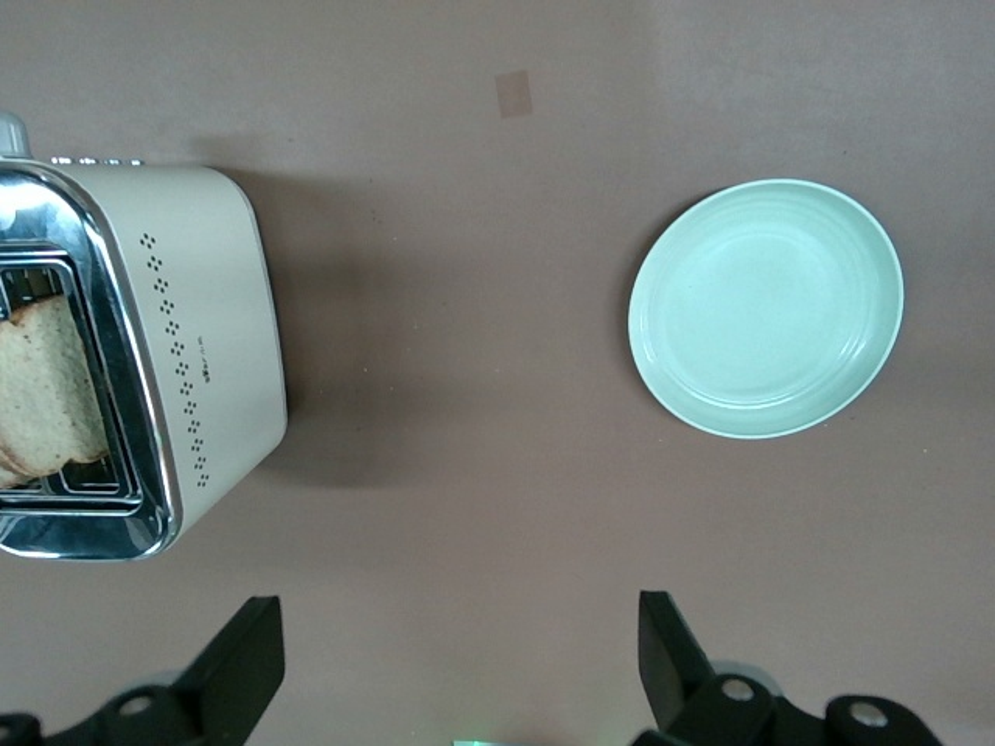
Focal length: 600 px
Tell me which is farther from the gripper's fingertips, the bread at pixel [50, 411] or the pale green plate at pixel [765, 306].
the pale green plate
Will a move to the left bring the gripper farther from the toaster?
no
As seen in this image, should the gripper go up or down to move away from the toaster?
down
